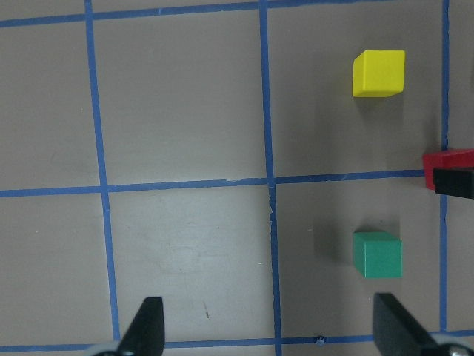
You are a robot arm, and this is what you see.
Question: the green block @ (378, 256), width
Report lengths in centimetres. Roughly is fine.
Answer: Approx. 6 cm

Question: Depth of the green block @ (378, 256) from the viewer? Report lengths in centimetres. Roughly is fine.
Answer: Approx. 44 cm

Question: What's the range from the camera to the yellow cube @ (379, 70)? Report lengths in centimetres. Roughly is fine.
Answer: Approx. 42 cm

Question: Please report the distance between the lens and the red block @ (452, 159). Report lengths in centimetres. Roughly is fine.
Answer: Approx. 43 cm

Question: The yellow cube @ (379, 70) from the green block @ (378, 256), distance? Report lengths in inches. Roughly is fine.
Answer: Approx. 9 in

